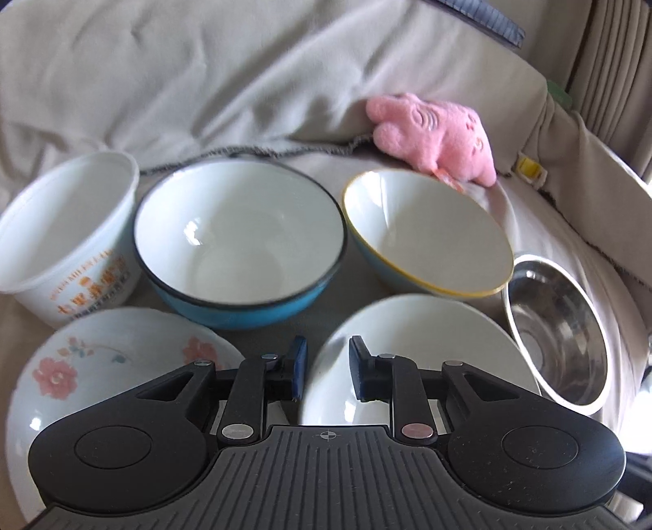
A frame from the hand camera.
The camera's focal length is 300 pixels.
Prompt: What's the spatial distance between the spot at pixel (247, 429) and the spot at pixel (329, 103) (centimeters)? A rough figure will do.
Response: 42cm

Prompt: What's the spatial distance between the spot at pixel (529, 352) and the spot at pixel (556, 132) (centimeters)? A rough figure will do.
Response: 62cm

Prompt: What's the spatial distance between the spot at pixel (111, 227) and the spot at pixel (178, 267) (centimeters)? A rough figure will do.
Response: 6cm

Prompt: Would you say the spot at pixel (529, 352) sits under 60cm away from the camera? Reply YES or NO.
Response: YES

